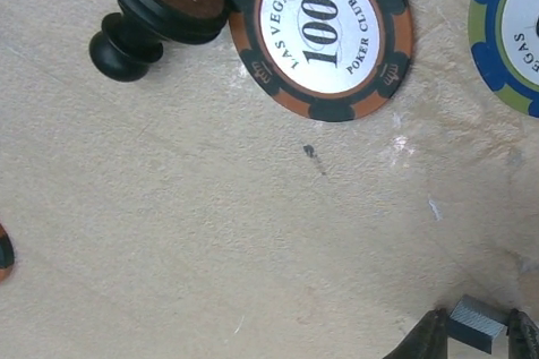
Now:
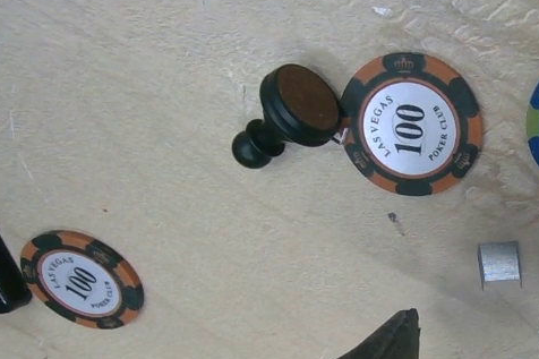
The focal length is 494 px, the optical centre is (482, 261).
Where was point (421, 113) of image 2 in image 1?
[334, 9]
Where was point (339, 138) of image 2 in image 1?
[230, 42]
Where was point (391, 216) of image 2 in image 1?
[307, 150]
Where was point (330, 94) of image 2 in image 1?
out of view
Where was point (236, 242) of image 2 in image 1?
[119, 183]
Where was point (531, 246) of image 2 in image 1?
[480, 189]
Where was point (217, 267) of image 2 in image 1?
[101, 215]
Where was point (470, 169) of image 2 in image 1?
[401, 87]
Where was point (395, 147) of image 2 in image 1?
[304, 56]
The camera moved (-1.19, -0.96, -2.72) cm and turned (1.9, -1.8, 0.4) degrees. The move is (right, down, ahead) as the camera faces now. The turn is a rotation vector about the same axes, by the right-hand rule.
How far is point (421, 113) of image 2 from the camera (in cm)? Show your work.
Match in image 1: (334, 9)
Lens distortion: small
Corrected for the turn = (334, 9) rotated by (-1.9, 1.8, -0.4) degrees = (351, 32)
Shift in y = 32 - 113 = -81 px
Pixels from centre = 32 - 261 = -229 px
Depth = (focal length · move down - pixels from centre · move ahead) / shift = (494 · (-0.96) - (-229) · (-2.72)) / (-81) = (-474.24 - 622.88) / (-81) = -1097.12 / (-81) = 13.5 cm
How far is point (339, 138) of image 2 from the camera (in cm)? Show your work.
Match in image 1: (230, 42)
Lens distortion: small
Corrected for the turn = (230, 42) rotated by (-1.9, 1.8, -0.4) degrees = (251, 66)
Shift in x = 251 - 339 = -88 px
Pixels from centre = 251 - 482 = -231 px
Depth = (focal length · move right - pixels from centre · move ahead) / shift = (494 · (-1.19) - (-231) · (-2.72)) / (-88) = (-587.86 - 628.32) / (-88) = -1216.18 / (-88) = 13.8 cm
